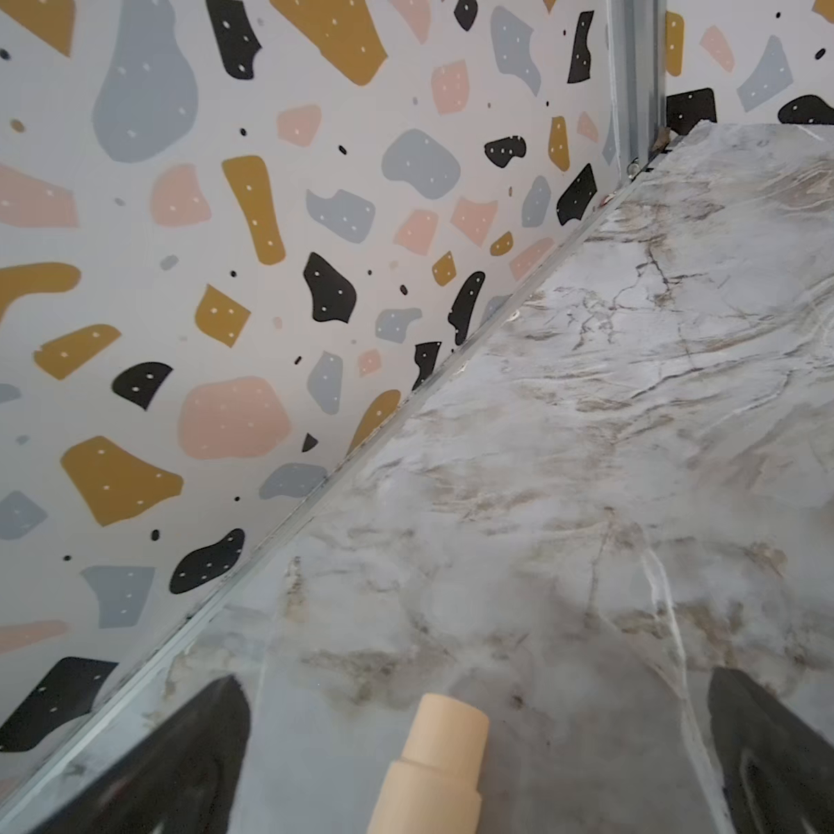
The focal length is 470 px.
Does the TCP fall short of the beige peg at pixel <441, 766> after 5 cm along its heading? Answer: No.
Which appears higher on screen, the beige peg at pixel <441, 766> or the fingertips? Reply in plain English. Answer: In the photo, the fingertips appear higher than the beige peg at pixel <441, 766>.
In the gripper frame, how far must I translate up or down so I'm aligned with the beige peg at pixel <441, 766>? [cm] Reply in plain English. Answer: That's 6.2 cm down, gripper frame.
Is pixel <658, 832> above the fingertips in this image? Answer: No.
